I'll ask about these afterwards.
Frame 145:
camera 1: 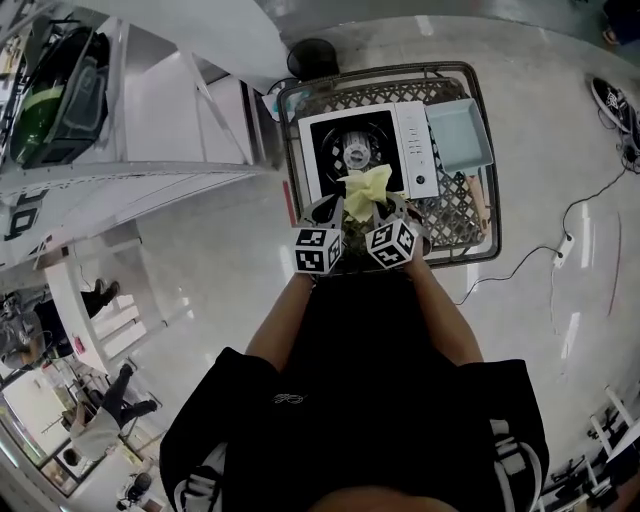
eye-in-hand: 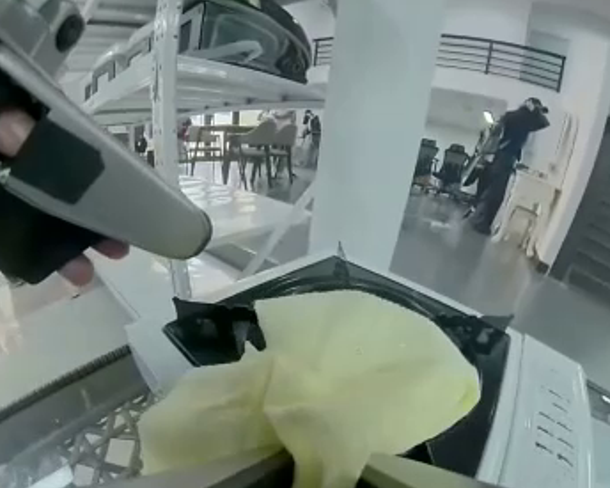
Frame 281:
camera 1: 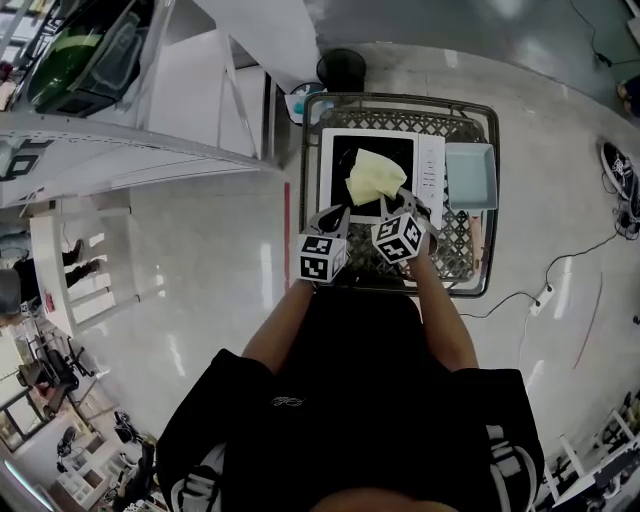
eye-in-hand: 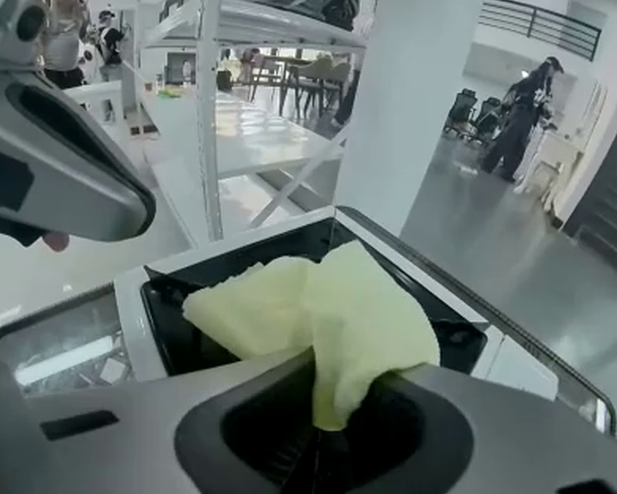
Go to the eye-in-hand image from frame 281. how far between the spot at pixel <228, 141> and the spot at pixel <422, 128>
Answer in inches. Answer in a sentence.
Between the spot at pixel <228, 141> and the spot at pixel <422, 128>, the distance is 26.4 inches.
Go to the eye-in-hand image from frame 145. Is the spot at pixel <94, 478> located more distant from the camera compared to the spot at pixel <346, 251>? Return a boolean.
False
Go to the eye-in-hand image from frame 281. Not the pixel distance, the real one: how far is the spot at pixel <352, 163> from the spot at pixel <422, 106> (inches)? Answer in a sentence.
The distance from the spot at pixel <352, 163> to the spot at pixel <422, 106> is 11.2 inches.
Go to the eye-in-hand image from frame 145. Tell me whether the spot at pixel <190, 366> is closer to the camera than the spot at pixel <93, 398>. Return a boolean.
True
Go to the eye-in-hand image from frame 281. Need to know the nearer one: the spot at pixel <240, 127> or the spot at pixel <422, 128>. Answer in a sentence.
In the comparison between the spot at pixel <240, 127> and the spot at pixel <422, 128>, the closer to the camera is the spot at pixel <422, 128>.
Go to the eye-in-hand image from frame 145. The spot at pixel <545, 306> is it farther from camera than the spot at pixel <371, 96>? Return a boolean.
True
